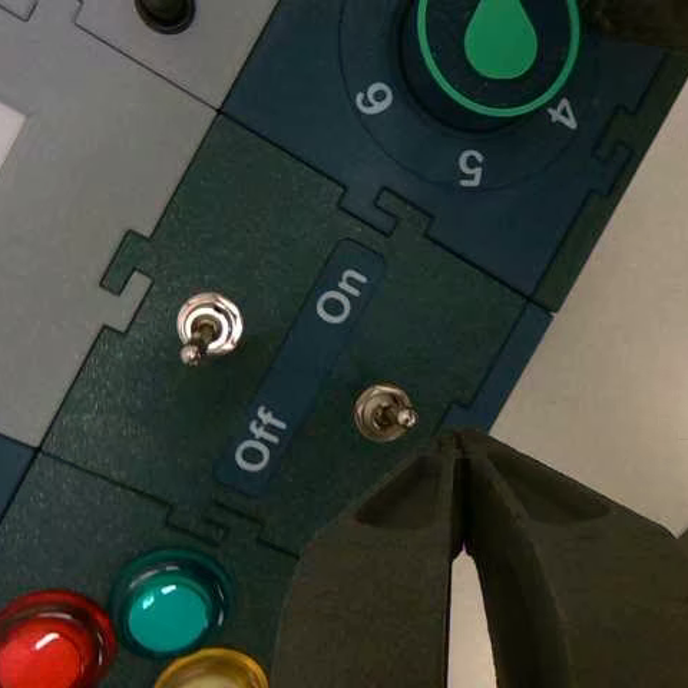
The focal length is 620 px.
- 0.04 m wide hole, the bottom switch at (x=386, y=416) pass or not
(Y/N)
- Y.
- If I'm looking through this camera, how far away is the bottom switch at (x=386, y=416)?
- The depth is 17.8 cm.
